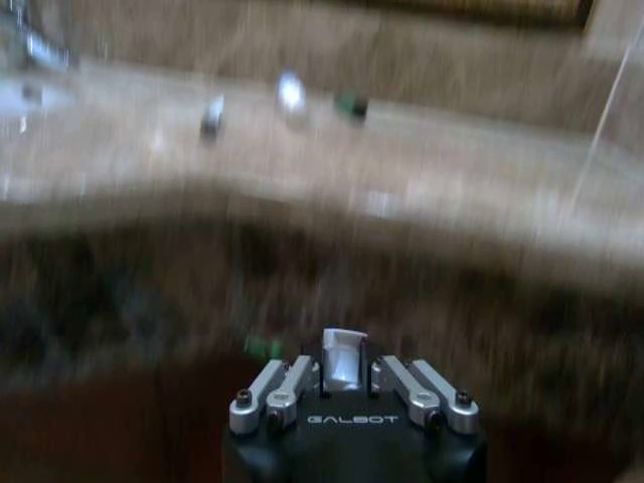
Taking point [417, 194] as the reference, how far behind it is point [342, 20] in depth (millimeters)?
Point [342, 20] is farther by 275 millimetres.
